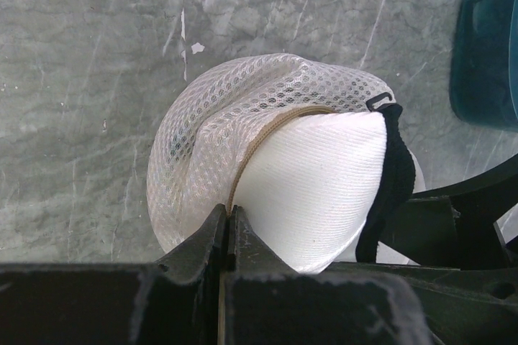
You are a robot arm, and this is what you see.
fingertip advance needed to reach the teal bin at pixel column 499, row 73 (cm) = 18.1
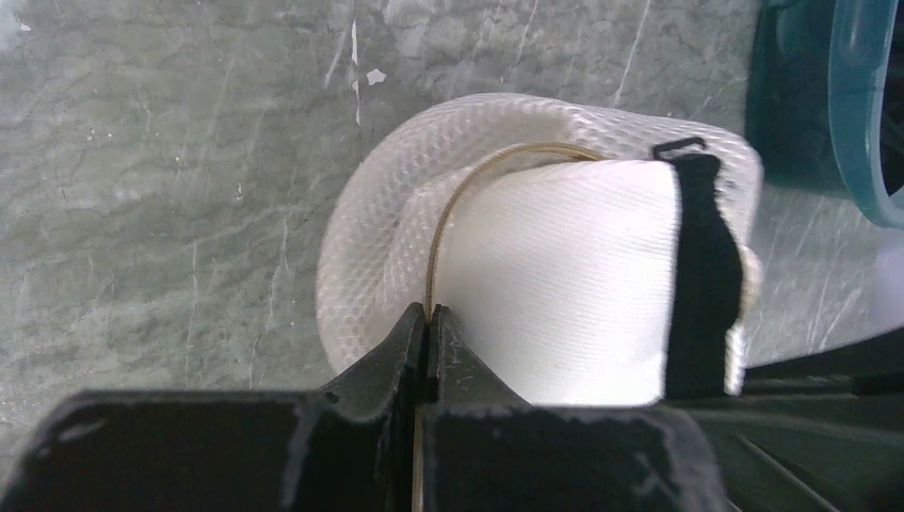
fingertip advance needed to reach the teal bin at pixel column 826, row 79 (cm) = 19.4
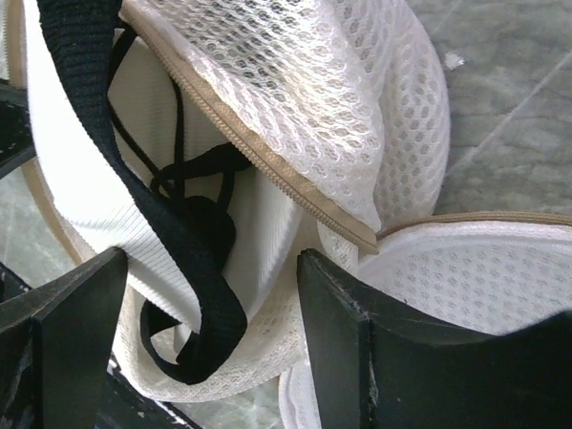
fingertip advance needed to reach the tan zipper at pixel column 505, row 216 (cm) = 0.8
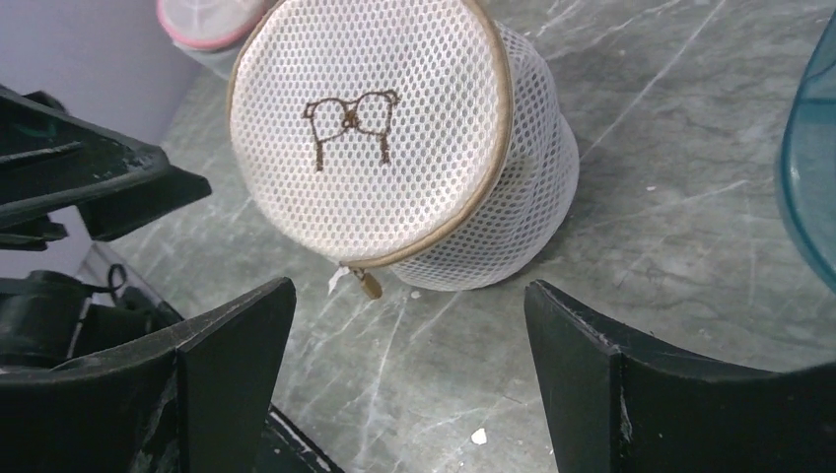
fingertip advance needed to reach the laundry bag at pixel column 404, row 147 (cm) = 8.9
